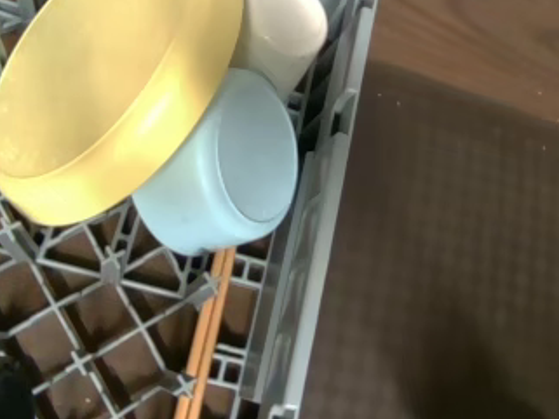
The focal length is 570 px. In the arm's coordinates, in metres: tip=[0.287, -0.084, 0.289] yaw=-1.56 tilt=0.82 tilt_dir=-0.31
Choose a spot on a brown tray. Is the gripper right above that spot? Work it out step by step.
Brown tray: at (483, 279)
Going straight down, the gripper lands at: (142, 369)
Gap right in the picture: about 0.260 m
Gap up in the picture: about 0.072 m
Picture right, in the arm's axes = (cos(yaw), sin(yaw)) = (cos(-1.56), sin(-1.56)) = (0.011, -1.000)
Picture up, in the arm's axes = (-sin(yaw), cos(yaw)) = (1.000, 0.011)
Move = gap right * picture right + gap up * picture up = 0.260 * (0.011, -1.000) + 0.072 * (1.000, 0.011) = (0.075, -0.259) m
Goal = tip + move = (0.287, -0.084) + (0.075, -0.259) = (0.362, -0.343) m
Length of the move = sqrt(0.075^2 + (-0.259)^2) = 0.270 m
Lined up (within 0.02 m)? 0.270 >= 0.02, so no
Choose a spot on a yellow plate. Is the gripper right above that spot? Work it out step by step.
Yellow plate: at (119, 61)
Going straight down, the gripper lands at: (142, 369)
Gap right in the picture: about -0.034 m
Gap up in the picture: about 0.143 m
Picture right, in the arm's axes = (cos(yaw), sin(yaw)) = (cos(-1.56), sin(-1.56)) = (0.011, -1.000)
Picture up, in the arm's axes = (-sin(yaw), cos(yaw)) = (1.000, 0.011)
Move = gap right * picture right + gap up * picture up = -0.034 * (0.011, -1.000) + 0.143 * (1.000, 0.011) = (0.143, 0.036) m
Goal = tip + move = (0.287, -0.084) + (0.143, 0.036) = (0.430, -0.048) m
Length of the move = sqrt(0.143^2 + 0.036^2) = 0.147 m
Lined up (within 0.02 m)? 0.147 >= 0.02, so no
